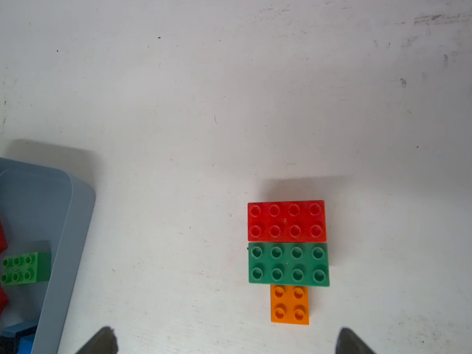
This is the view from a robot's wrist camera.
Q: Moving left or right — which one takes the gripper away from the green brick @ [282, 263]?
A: left
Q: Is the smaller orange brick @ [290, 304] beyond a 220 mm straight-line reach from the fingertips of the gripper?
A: nope
